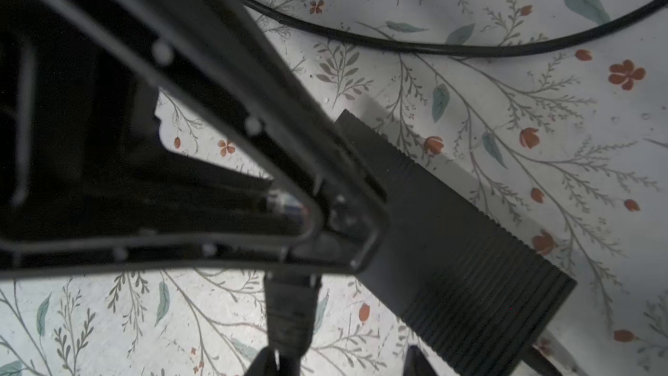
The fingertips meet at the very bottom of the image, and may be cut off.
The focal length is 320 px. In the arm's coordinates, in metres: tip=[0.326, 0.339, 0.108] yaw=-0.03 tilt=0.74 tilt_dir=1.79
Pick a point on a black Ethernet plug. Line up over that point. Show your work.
Black Ethernet plug: pixel (293, 312)
Spot straight below the gripper: (373, 314)
Offset right in the image ~ -0.005 m
Offset up in the image ~ 0.016 m
Image right, in the arm's axes = (cos(yaw), sin(yaw)) = (cos(-0.03), sin(-0.03)) = (1.000, -0.030)
Image up, in the arm's axes = (-sin(yaw), cos(yaw)) = (0.030, 1.000)
Move = offset right * image right + offset up * image up = -0.005 * (1.000, -0.030) + 0.016 * (0.030, 1.000) = (-0.005, 0.016) m
Goal = tip + move = (0.326, 0.339) + (-0.005, 0.016) = (0.321, 0.355) m
Length of the move = sqrt((-0.005)**2 + 0.016**2) = 0.017 m
Lined up before the move (within 0.02 m)? 0.017 < 0.02, so yes
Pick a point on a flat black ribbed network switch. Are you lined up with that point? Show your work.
Flat black ribbed network switch: pixel (458, 258)
Spot straight below the gripper: (373, 314)
Offset right in the image ~ 0.045 m
Offset up in the image ~ 0.029 m
Image right, in the arm's axes = (cos(yaw), sin(yaw)) = (cos(-0.03), sin(-0.03)) = (1.000, -0.030)
Image up, in the arm's axes = (-sin(yaw), cos(yaw)) = (0.030, 1.000)
Move = offset right * image right + offset up * image up = 0.045 * (1.000, -0.030) + 0.029 * (0.030, 1.000) = (0.046, 0.028) m
Goal = tip + move = (0.326, 0.339) + (0.046, 0.028) = (0.372, 0.367) m
Length of the move = sqrt(0.046**2 + 0.028**2) = 0.054 m
Lined up (within 0.02 m)? 0.054 >= 0.02, so no
